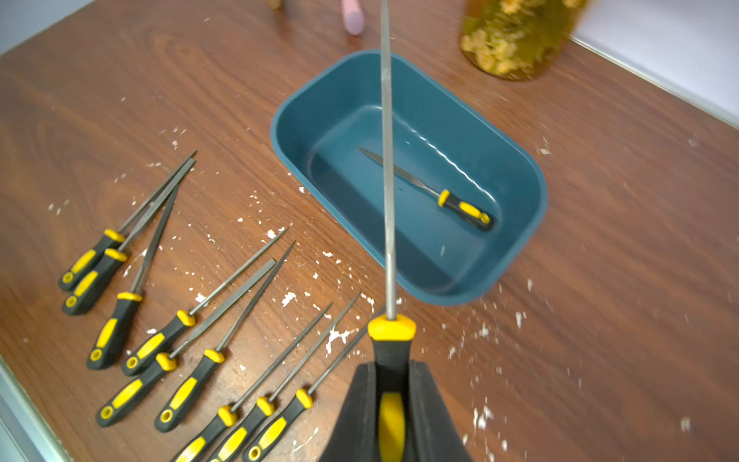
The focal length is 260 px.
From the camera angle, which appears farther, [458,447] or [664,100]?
[664,100]

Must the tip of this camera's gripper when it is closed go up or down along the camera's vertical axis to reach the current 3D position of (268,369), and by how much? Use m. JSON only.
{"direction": "down", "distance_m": 0.067}

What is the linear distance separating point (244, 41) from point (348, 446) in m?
0.510

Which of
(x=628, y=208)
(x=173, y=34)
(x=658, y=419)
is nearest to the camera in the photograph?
(x=658, y=419)

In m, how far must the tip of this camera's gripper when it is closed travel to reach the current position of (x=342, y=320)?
0.169

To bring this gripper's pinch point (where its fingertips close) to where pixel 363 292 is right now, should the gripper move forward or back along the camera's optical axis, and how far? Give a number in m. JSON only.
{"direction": "forward", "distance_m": 0.172}

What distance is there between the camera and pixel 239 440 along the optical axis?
21.0 centimetres

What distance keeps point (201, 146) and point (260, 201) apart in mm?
115

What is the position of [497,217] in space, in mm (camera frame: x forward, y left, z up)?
(282, -131, 14)

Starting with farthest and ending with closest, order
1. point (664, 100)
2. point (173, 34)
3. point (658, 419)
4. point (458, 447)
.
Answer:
point (173, 34)
point (664, 100)
point (658, 419)
point (458, 447)

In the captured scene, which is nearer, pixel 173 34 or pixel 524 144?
pixel 524 144

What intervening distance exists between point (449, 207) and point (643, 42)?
1.189ft

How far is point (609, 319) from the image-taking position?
261 mm

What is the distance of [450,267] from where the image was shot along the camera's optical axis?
0.268m

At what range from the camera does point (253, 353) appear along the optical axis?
0.808ft

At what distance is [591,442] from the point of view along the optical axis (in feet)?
0.739

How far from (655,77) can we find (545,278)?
34.1 centimetres

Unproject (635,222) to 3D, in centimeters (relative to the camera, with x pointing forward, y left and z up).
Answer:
(30.0, -30.0, 1.0)

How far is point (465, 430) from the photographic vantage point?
226 millimetres

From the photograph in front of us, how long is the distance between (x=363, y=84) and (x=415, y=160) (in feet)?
0.338

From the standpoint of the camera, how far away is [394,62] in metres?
0.282

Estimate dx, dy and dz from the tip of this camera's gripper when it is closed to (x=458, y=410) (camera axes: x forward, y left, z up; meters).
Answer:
(0.136, -0.068, -0.098)

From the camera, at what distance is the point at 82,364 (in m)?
0.242

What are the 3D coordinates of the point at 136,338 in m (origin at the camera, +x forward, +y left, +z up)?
(0.250, 0.232, -0.096)

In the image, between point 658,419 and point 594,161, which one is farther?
point 594,161

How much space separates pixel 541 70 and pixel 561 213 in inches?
7.98

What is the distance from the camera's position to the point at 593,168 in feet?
1.070
